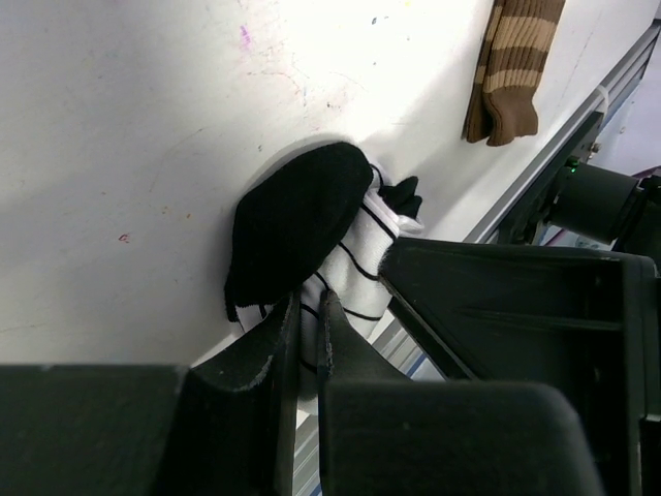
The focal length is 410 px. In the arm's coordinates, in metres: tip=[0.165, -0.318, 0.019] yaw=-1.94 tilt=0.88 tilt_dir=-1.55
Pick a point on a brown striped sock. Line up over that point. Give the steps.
Brown striped sock: at (529, 21)
Going straight down, the gripper lands at: (289, 284)
Offset right in the picture ≈ 0.146 m
Offset up in the picture ≈ 0.083 m
Picture right, in the arm's axes = (cos(yaw), sin(yaw)) = (cos(-1.94), sin(-1.94)) = (-0.361, -0.933)
Picture up, in the arm's axes = (-sin(yaw), cos(yaw)) = (0.933, -0.361)
Move = offset right × picture right + offset up × picture up = 0.146 × (-0.361, -0.933) + 0.083 × (0.933, -0.361) = (0.025, -0.166) m
New position = tip + move = (0.165, -0.318) + (0.025, -0.166) = (0.190, -0.484) m
Length of the move = √(0.025² + (-0.166)²) = 0.168 m
Lined up before the move (within 0.02 m)? 0.168 ≥ 0.02, so no
